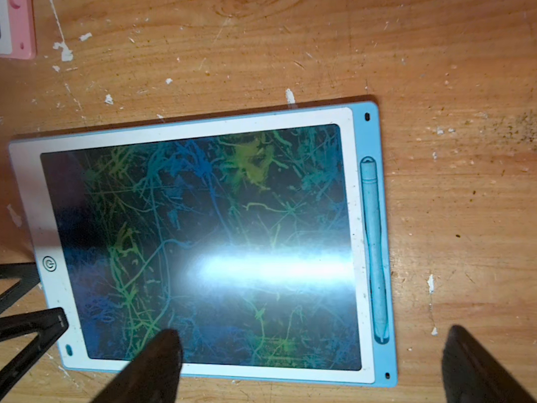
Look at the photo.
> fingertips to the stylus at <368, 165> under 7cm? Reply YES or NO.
NO
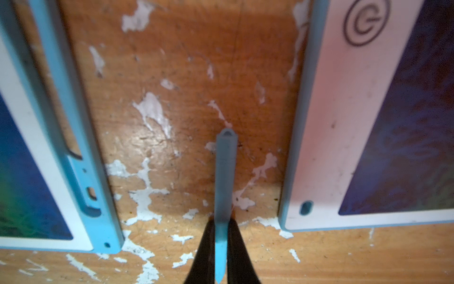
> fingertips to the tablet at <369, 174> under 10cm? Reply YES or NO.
YES
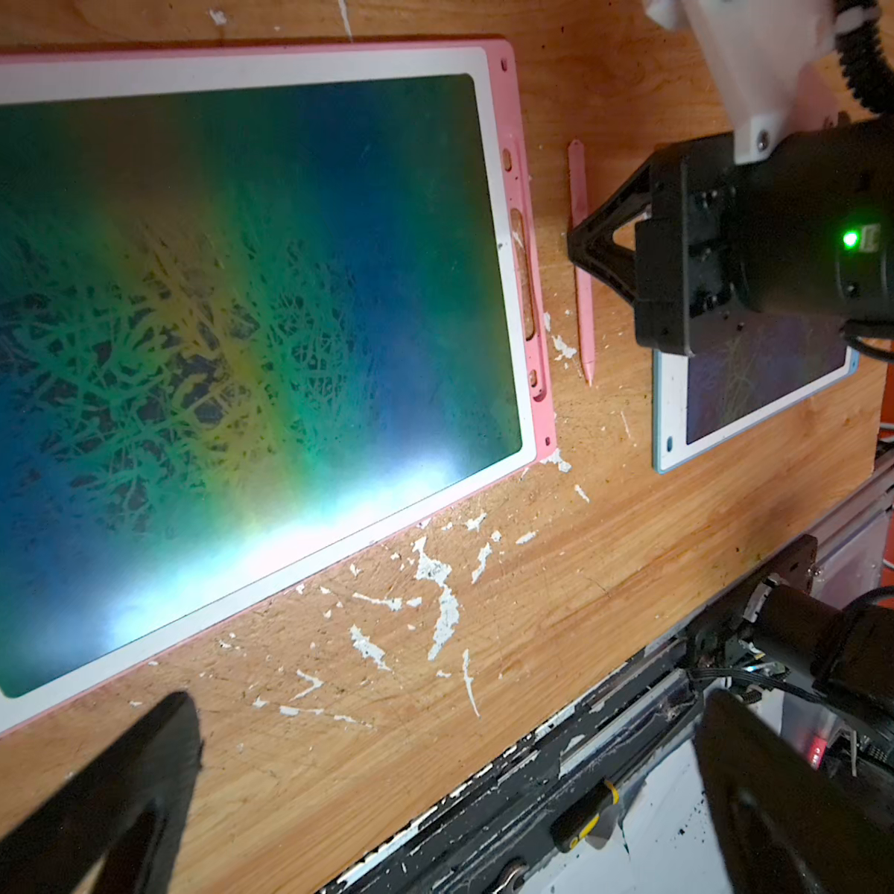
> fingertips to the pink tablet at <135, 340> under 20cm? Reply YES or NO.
YES
